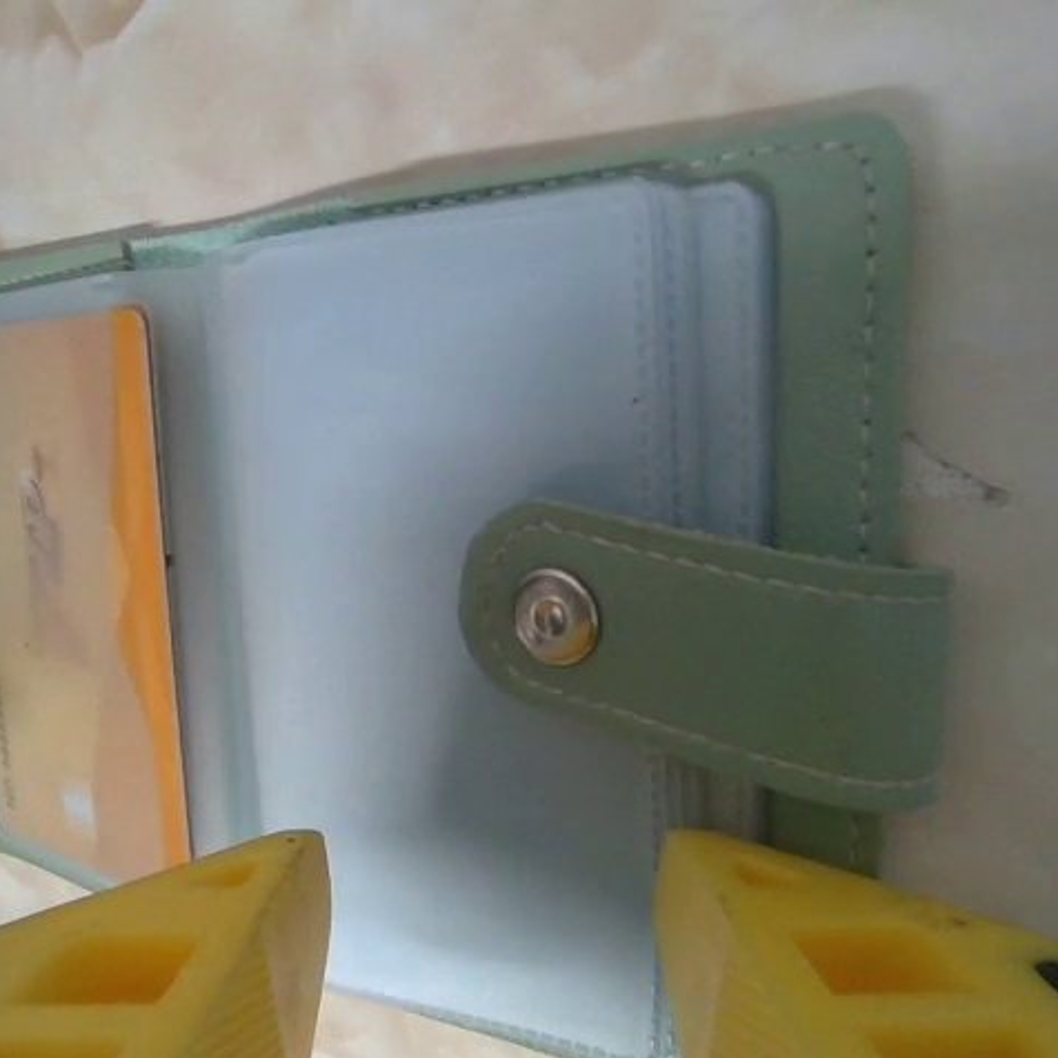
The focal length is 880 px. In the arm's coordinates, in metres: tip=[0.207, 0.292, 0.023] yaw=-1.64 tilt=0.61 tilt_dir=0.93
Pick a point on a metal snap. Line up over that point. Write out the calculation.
Metal snap: at (556, 619)
Where the gripper would land: (525, 849)
Gap right in the picture: about 0.006 m
Gap up in the picture: about 0.028 m
Picture right, in the arm's axes = (cos(yaw), sin(yaw)) = (cos(-1.64), sin(-1.64)) = (-0.069, -0.998)
Picture up, in the arm's axes = (-sin(yaw), cos(yaw)) = (0.998, -0.069)
Move = gap right * picture right + gap up * picture up = 0.006 * (-0.069, -0.998) + 0.028 * (0.998, -0.069) = (0.028, -0.008) m
Goal = tip + move = (0.207, 0.292) + (0.028, -0.008) = (0.235, 0.284) m
Distance to move = sqrt(0.028^2 + (-0.008)^2) = 0.029 m
Lined up before moving (within 0.02 m)? 0.029 >= 0.02, so no
